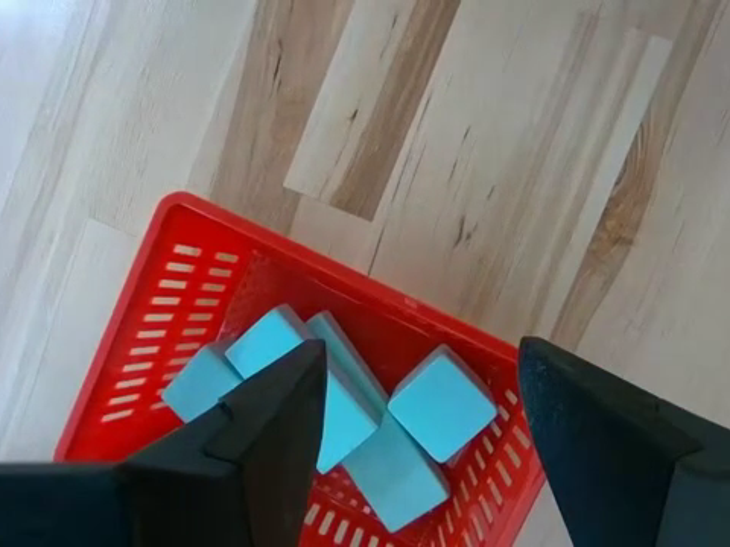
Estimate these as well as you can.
- How far across, left or right, is the red bin seen at (154, 328) from the jaws?
Options: left: 9.8 centimetres | right: 9.8 centimetres
- left: 9.8 centimetres
- How far forward is the red bin seen at (154, 328), measured from the fingertips along where the gripper points?
Options: 11.0 centimetres | 7.2 centimetres
- 7.2 centimetres
